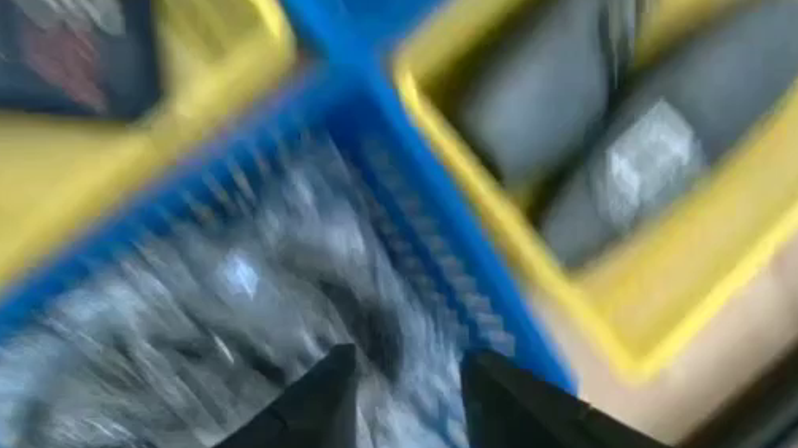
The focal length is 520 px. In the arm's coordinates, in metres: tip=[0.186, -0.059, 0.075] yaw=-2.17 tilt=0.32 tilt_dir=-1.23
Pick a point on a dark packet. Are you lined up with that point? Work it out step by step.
Dark packet: at (7, 53)
Where the gripper would land: (371, 331)
Error right in the picture ≈ -0.102 m
Error up in the picture ≈ 0.080 m
Picture right, in the arm's axes = (cos(yaw), sin(yaw)) = (cos(-2.17), sin(-2.17)) = (-0.564, -0.826)
Picture up, in the arm's axes = (-sin(yaw), cos(yaw)) = (0.826, -0.564)
Move = error right × picture right + error up × picture up = -0.102 × (-0.564, -0.826) + 0.080 × (0.826, -0.564) = (0.124, 0.039) m
Target = tip + move = (0.186, -0.059) + (0.124, 0.039) = (0.310, -0.020) m
Distance to move = √(0.124² + 0.039²) = 0.130 m
Lined up (within 0.02 m)? 0.130 ≥ 0.02, so no
